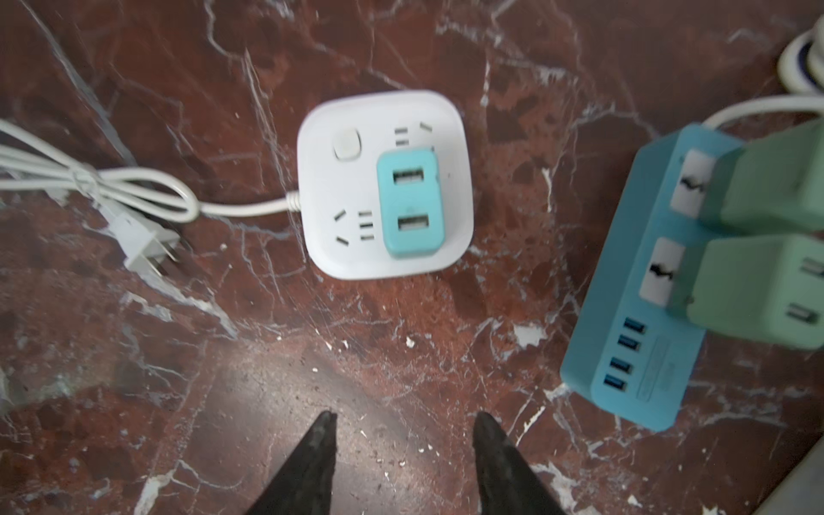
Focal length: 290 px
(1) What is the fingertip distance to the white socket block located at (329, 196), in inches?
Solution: Roughly 4.6 in.
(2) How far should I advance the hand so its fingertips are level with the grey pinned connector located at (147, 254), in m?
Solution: 0.106 m along the approach axis.
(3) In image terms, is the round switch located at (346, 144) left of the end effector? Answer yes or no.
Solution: Yes.
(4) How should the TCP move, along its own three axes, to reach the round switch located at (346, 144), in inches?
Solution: Go 1.1 in left, 2.7 in up and 4.5 in forward.
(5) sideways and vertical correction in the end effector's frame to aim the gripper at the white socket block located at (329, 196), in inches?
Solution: It's 1.5 in left and 1.7 in up.
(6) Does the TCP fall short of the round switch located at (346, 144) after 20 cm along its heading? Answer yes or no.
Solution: No.
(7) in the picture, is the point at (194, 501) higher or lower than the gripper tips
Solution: In the picture, the point at (194, 501) appears lower than the gripper tips.
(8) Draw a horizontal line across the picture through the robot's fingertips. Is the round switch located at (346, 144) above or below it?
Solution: In the picture, the round switch located at (346, 144) is above the robot's fingertips.
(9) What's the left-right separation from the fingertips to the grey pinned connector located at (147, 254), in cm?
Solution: 15.8 cm left or so.
